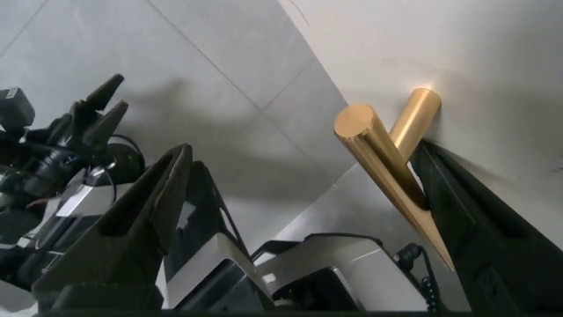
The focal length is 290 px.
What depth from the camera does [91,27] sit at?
19.40 inches

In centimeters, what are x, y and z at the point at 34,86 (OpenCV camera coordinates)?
(-44.5, -13.2, 52.0)

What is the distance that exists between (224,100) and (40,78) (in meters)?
0.339

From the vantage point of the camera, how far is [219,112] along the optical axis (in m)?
0.679

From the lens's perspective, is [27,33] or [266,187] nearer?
[27,33]

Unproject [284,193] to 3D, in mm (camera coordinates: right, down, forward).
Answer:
(17, 113, 945)

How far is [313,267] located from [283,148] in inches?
12.67

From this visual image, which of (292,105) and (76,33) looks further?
(292,105)

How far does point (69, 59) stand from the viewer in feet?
1.680

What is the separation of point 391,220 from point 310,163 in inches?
11.06

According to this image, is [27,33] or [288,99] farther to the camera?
[288,99]

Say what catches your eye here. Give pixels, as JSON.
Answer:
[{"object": "handle", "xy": [386, 167]}]

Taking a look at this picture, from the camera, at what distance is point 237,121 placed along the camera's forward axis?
71.0cm

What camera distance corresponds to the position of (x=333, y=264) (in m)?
0.652

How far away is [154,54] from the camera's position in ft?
1.784

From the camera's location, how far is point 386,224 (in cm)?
80.6

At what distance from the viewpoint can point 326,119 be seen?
785mm

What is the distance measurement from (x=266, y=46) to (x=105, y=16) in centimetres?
29.6
